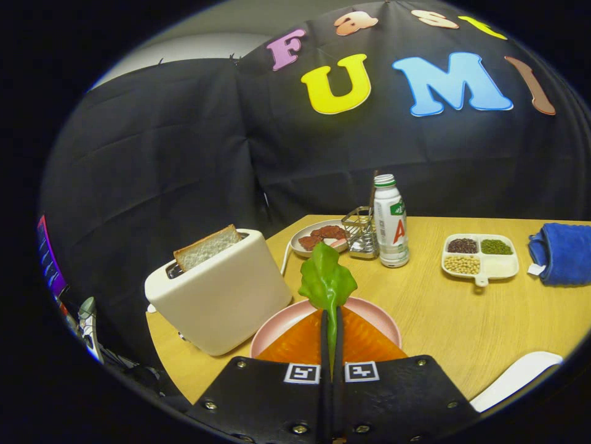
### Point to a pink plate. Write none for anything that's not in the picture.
column 377, row 314

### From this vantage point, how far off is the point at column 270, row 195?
106.9 cm

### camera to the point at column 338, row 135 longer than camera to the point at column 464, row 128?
Yes

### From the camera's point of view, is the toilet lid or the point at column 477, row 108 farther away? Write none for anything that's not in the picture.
none

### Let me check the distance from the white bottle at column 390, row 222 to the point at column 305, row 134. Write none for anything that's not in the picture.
64.5 cm

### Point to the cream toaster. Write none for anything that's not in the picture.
column 223, row 300

